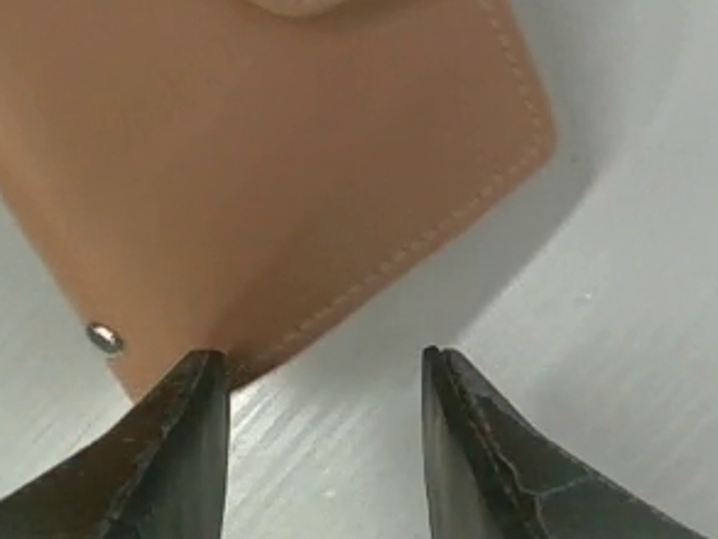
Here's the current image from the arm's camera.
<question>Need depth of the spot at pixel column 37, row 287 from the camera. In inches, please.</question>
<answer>8.4 in</answer>
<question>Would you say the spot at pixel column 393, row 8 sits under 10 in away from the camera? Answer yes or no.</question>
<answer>Yes</answer>
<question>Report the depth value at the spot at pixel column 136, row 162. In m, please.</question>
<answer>0.142 m</answer>
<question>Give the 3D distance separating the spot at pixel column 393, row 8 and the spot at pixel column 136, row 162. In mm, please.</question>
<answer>43 mm</answer>
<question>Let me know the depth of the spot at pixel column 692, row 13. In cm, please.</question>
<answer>18.8 cm</answer>
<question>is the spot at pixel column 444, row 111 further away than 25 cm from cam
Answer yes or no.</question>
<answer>No</answer>
